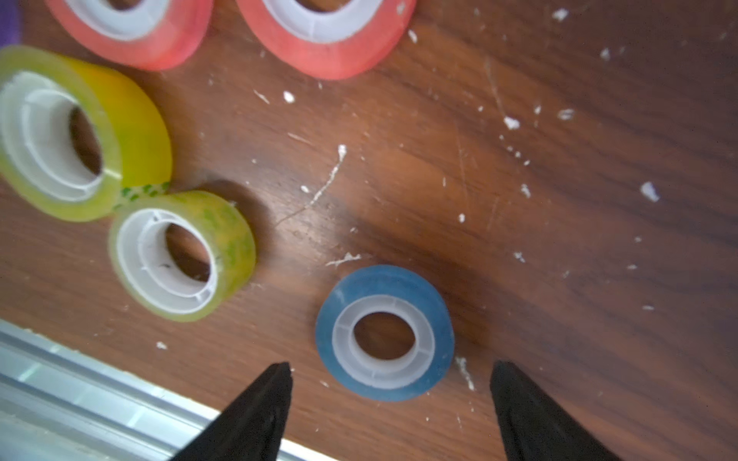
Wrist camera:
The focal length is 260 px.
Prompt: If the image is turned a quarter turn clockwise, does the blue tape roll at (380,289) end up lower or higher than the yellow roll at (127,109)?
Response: lower

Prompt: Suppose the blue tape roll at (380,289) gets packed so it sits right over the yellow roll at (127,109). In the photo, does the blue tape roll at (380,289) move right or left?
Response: left

